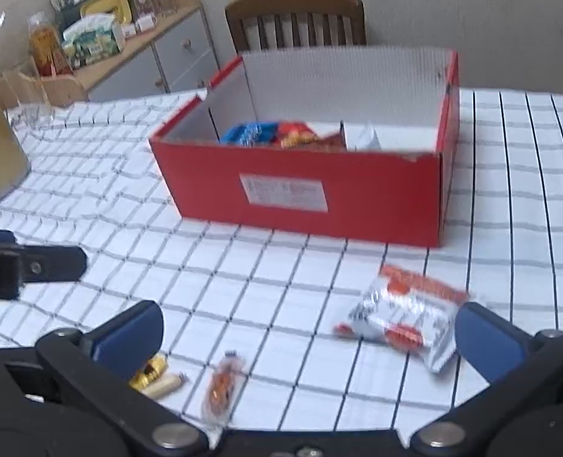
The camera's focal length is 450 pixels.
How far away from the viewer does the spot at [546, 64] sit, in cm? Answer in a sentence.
The distance between the lens and the spot at [546, 64] is 108.6cm.
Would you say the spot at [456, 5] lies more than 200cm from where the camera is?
No.
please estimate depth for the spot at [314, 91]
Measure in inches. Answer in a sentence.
The spot at [314, 91] has a depth from the camera of 22.0in.
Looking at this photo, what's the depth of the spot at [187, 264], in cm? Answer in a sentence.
The camera is separated from the spot at [187, 264] by 44.4cm.
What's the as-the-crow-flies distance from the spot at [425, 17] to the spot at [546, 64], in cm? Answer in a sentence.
The estimated distance from the spot at [546, 64] to the spot at [425, 17] is 39.0cm.
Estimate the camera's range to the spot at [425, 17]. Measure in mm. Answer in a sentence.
The distance from the camera to the spot at [425, 17] is 1120mm.
